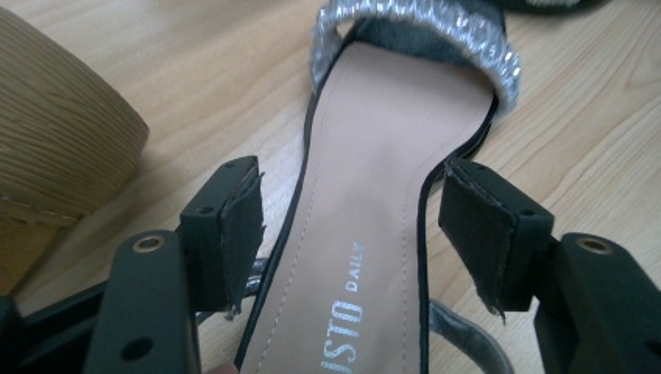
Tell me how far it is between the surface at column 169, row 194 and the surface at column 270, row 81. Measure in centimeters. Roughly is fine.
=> It's about 7 cm.
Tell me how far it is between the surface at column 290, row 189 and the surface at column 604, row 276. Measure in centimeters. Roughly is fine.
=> It's about 12 cm.
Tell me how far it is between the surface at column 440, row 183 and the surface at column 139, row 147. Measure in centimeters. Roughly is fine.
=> It's about 13 cm.
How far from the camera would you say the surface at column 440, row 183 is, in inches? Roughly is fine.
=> The camera is 6 in from the surface at column 440, row 183.
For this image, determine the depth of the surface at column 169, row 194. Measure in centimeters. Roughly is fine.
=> It's roughly 15 cm from the lens.
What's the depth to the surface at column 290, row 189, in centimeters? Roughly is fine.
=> Depth: 16 cm.
